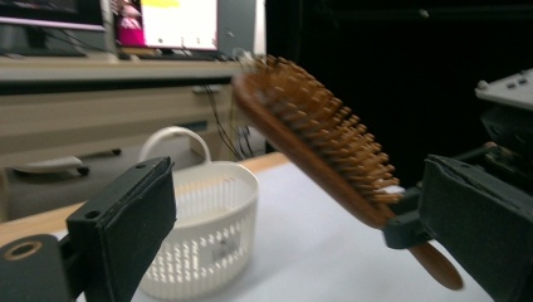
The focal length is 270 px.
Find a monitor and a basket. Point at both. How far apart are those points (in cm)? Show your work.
Monitor: at (165, 25), depth ≈ 163.4 cm
Basket: at (203, 257), depth ≈ 27.0 cm
Offset in the image plane ≈ 102.1 cm
Depth offset = 163.4 - 27.0 = 136.4 cm
Total distance = √(offset in the image plane² + depth offset²) = √(102.1² + 136.4²) = 170.4 cm
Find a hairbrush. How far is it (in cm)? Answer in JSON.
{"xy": [309, 126], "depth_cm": 15.0}
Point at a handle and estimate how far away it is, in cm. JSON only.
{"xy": [172, 131], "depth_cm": 32.2}
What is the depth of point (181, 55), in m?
1.678
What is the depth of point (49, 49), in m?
1.394
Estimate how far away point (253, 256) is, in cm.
35.6
